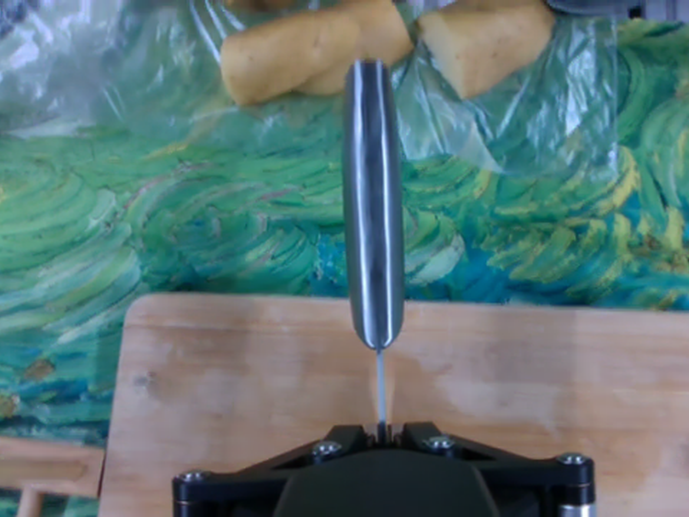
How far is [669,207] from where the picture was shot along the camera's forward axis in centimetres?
35.1

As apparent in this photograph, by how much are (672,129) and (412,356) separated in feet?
0.642

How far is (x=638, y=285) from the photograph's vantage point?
33.5cm

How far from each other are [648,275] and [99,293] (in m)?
0.272

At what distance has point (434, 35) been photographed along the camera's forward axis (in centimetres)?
37.1

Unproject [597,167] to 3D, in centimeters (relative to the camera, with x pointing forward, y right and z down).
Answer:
(36.0, 13.4, -5.0)

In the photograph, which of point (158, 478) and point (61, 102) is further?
point (61, 102)

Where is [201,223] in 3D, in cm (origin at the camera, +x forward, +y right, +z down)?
(35.2, -7.5, -1.9)

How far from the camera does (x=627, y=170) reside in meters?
0.359

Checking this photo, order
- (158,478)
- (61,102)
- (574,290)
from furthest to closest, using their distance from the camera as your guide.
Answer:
(61,102) > (574,290) > (158,478)

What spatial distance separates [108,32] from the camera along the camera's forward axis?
0.368 m

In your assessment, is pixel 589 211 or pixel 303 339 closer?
pixel 303 339

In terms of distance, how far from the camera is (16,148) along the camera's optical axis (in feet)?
1.200

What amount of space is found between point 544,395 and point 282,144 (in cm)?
18.8

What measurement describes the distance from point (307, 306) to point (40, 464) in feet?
0.434

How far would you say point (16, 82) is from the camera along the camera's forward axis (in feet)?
1.152

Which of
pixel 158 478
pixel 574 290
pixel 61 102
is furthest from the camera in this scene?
pixel 61 102

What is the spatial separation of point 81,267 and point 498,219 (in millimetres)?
211

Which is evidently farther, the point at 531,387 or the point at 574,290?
the point at 574,290

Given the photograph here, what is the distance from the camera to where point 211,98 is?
1.226 ft

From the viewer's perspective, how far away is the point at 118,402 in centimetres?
30.9

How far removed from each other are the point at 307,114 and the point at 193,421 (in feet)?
0.566

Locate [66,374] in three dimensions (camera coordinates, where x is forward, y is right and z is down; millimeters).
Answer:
(329, -132, 55)
